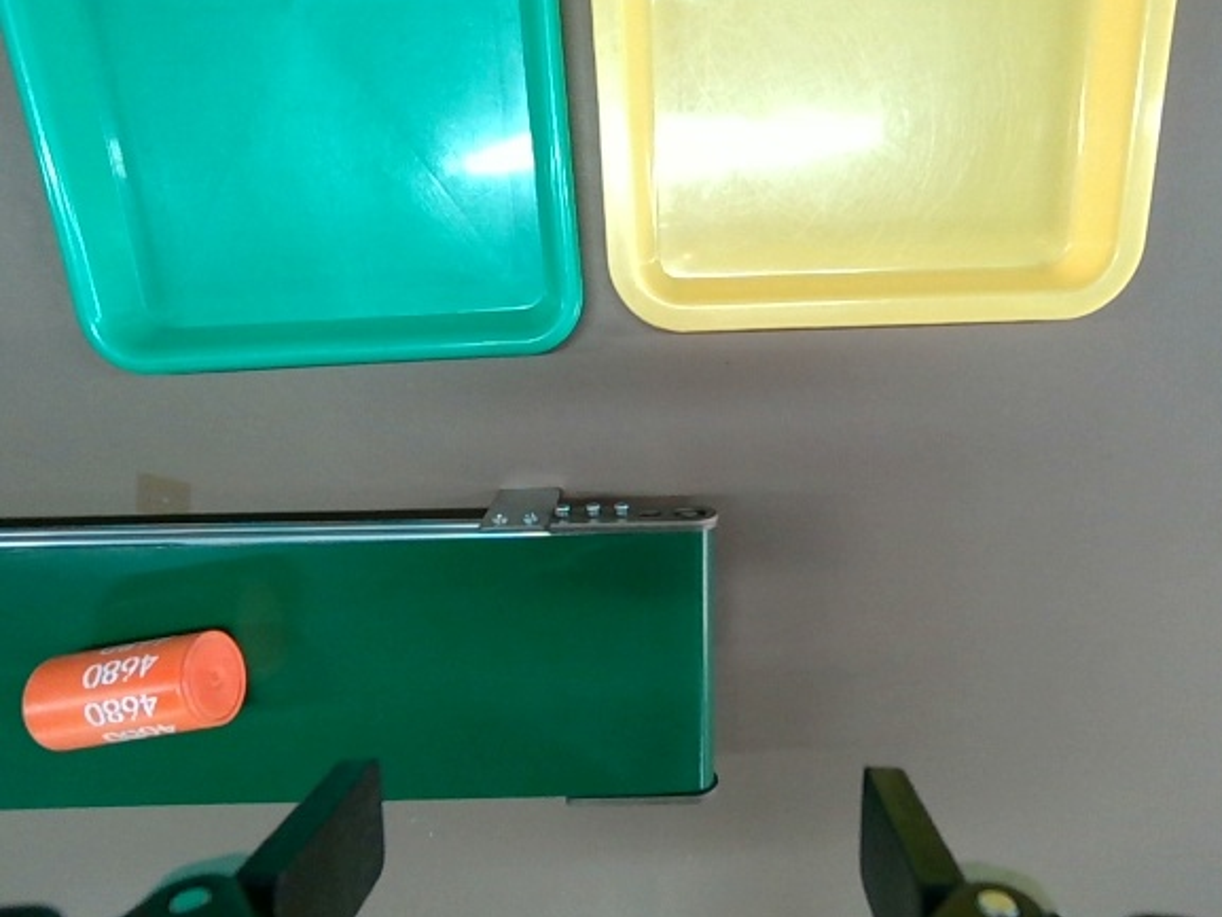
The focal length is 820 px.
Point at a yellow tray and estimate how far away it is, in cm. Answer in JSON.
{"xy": [892, 145], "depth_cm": 41.3}
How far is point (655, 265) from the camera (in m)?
0.421
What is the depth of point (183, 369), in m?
0.418
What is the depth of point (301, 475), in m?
0.456
